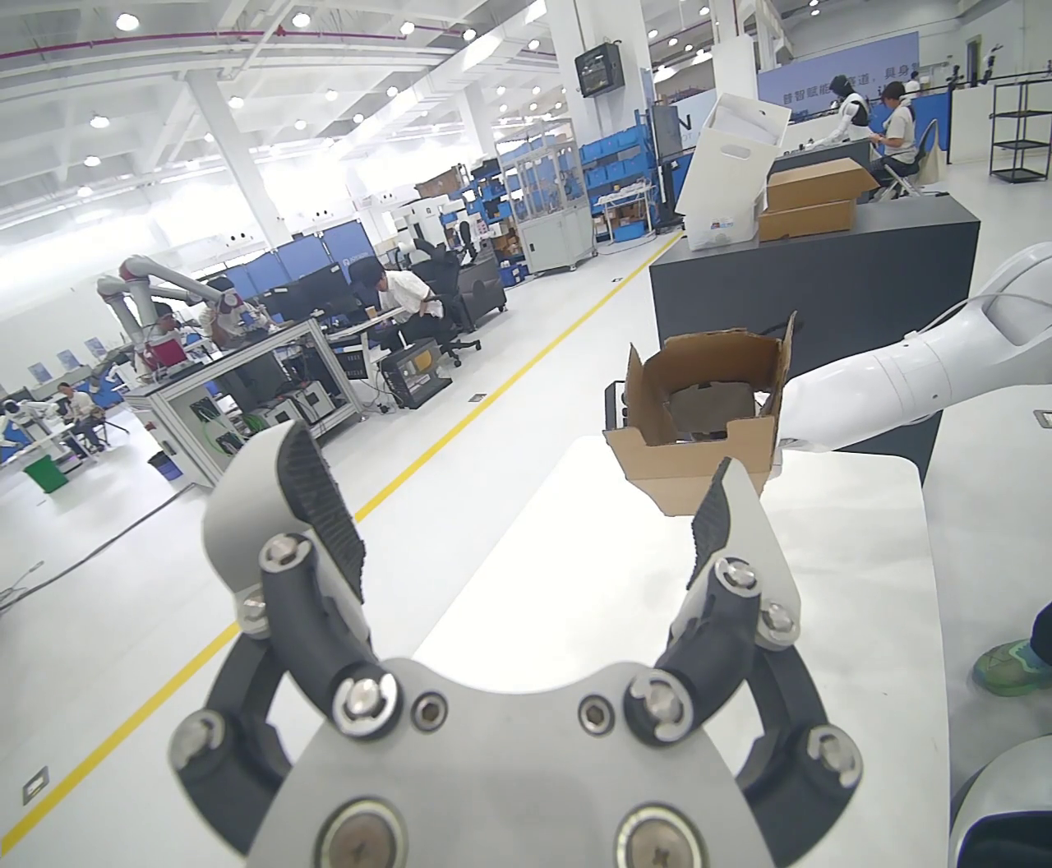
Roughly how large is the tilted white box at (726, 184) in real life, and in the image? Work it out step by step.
Actual span ≈ 40.5 cm
Endpoints: (707, 246), (754, 98)
Apparent span = sqrt((754 - 707)^2 + (246 - 98)^2) = 155 px
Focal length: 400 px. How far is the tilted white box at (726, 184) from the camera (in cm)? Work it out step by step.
Depth = focal length * actual span / apparent span = 400 * 40.5 / 155 = 104.5 cm
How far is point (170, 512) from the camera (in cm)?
297.6
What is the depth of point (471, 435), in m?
2.505
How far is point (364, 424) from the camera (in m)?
3.238
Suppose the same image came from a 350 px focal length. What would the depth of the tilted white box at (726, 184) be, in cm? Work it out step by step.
Depth = focal length * actual span / apparent span = 350 * 40.5 / 155 = 91.5 cm
